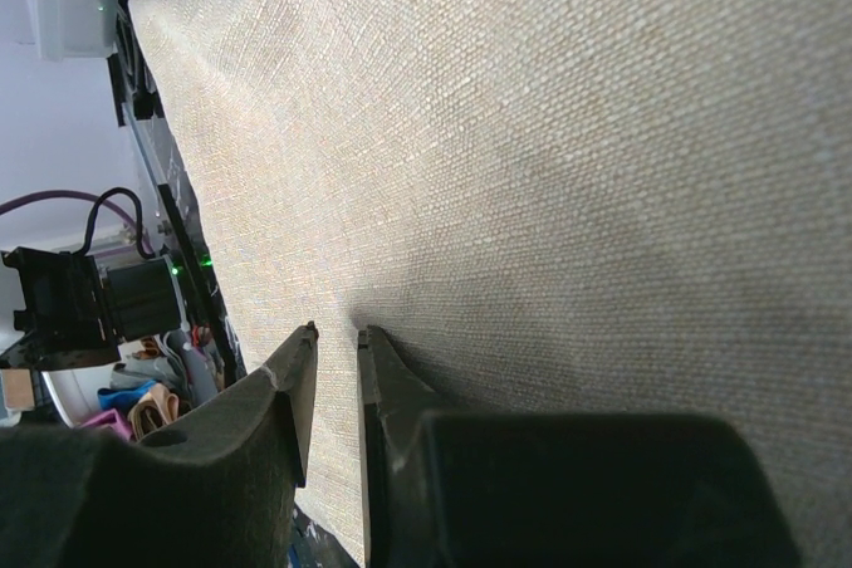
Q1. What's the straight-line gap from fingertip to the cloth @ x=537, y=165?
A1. 0.084 m

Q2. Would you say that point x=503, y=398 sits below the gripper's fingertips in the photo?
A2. yes

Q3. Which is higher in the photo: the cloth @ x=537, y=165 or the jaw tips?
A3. the cloth @ x=537, y=165

